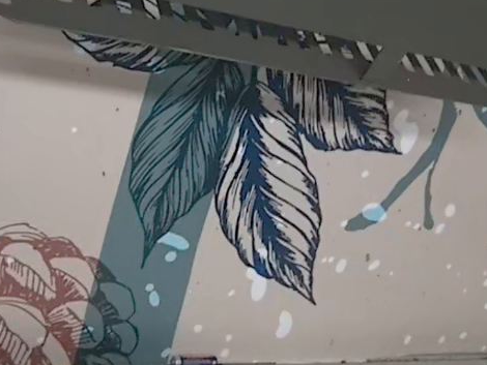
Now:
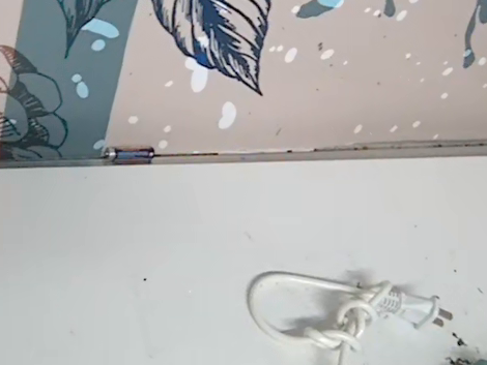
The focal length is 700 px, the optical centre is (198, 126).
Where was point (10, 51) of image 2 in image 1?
[95, 261]
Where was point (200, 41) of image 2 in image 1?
[259, 253]
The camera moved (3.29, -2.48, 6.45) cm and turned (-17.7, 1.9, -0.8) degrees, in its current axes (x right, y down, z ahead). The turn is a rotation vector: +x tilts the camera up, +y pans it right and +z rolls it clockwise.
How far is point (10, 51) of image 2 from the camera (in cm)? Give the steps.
Match in image 1: (95, 261)
Lens distortion: small, but non-square pixels can throw off triangulation
Estimated depth ≈ 50.7 cm
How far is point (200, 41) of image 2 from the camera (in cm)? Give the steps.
Match in image 1: (259, 253)
Lens distortion: small, but non-square pixels can throw off triangulation
Estimated depth ≈ 56.7 cm
